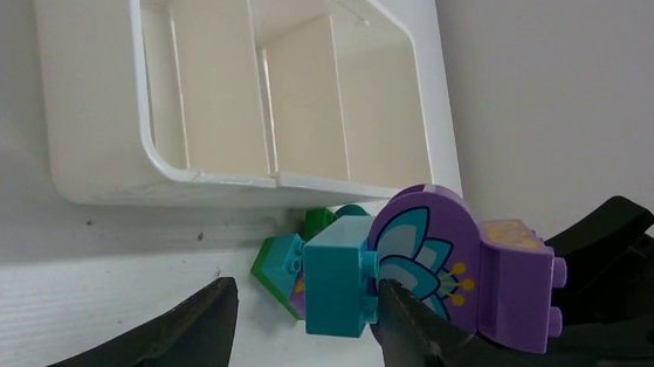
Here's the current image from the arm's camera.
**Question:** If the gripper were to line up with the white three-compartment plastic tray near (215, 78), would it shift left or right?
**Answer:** Left

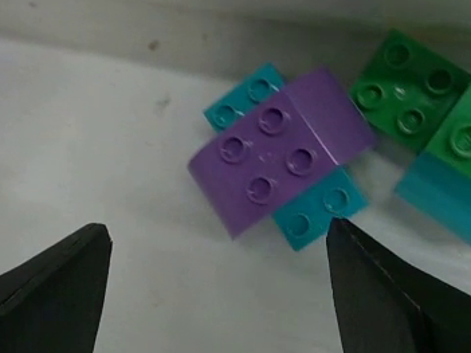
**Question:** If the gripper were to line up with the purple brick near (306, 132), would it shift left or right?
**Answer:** Right

